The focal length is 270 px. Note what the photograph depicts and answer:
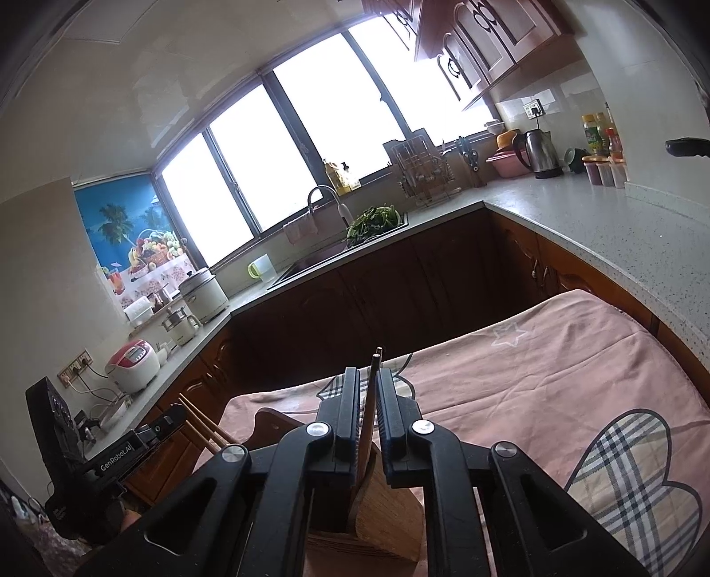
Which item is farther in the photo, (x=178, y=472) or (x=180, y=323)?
(x=180, y=323)

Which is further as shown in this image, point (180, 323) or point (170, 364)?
point (180, 323)

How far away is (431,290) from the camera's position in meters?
1.220

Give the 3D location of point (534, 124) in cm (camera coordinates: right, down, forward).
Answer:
(92.8, -96.4, 100.8)

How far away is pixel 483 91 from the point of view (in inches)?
34.31

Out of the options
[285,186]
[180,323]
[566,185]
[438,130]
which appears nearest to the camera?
[566,185]

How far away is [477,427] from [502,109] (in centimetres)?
187.9

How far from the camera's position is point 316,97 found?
1.496m

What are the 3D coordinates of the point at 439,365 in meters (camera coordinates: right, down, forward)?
(0.122, 0.095, 0.405)

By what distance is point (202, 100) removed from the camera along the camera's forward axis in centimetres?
135.3

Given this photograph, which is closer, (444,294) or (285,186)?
(444,294)

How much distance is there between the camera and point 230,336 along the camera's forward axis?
1388 mm

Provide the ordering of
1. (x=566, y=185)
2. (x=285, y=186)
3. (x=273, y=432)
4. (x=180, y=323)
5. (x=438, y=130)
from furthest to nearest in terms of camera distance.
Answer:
1. (x=285, y=186)
2. (x=438, y=130)
3. (x=180, y=323)
4. (x=566, y=185)
5. (x=273, y=432)

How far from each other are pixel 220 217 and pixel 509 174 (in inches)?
82.97

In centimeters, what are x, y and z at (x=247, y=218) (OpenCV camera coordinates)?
(-89.0, -67.6, 193.7)

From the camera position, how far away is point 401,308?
1285 mm

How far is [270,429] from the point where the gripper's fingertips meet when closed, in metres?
0.112

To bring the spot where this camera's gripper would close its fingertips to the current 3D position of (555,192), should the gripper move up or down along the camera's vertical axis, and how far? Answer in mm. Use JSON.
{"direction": "up", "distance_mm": 409}

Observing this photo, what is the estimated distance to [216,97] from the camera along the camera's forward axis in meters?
1.435

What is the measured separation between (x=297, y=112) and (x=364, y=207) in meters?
0.906

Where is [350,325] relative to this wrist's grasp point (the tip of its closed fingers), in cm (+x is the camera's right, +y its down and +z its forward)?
(-5.5, 6.6, 123.3)

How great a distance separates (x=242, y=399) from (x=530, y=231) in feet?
2.861

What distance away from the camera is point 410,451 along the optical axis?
0.249 ft

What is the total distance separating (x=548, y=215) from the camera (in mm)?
563

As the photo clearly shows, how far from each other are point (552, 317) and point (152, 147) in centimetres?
265.8

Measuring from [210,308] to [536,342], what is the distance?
1.666 metres

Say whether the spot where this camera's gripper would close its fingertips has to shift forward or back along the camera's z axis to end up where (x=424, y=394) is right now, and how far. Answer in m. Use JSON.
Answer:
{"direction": "forward", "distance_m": 0.240}
